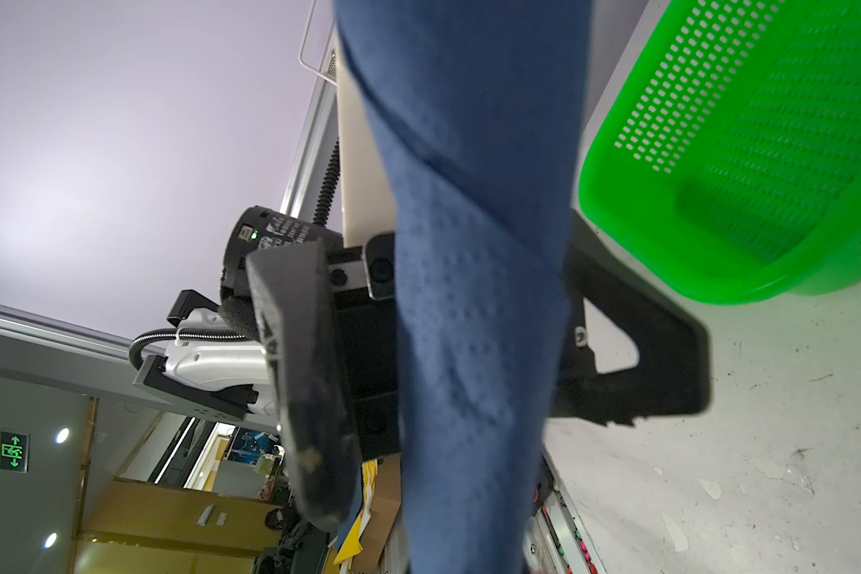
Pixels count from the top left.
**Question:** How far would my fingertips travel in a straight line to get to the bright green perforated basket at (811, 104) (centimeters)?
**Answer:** 41

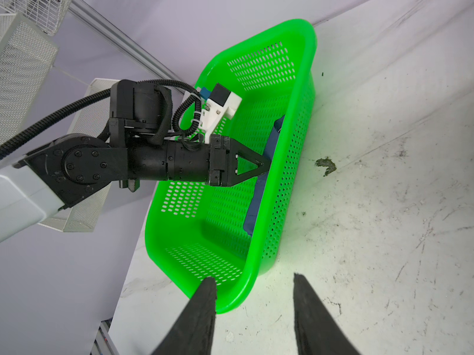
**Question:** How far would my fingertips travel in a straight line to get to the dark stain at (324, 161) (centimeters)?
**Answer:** 23

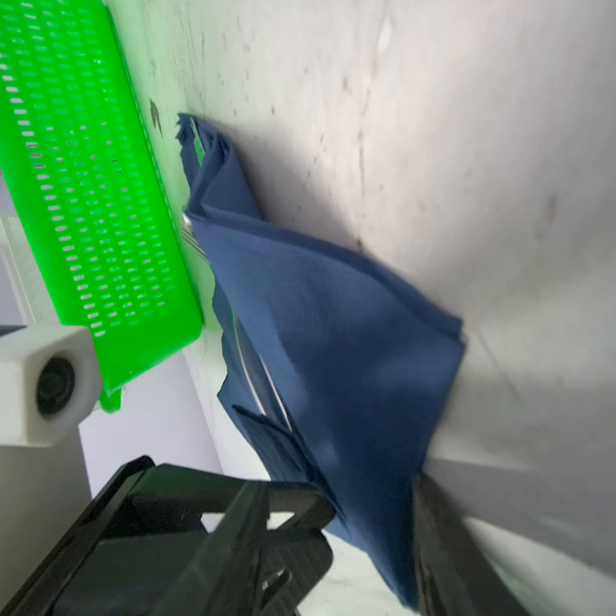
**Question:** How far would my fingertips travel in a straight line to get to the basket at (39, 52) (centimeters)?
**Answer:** 35

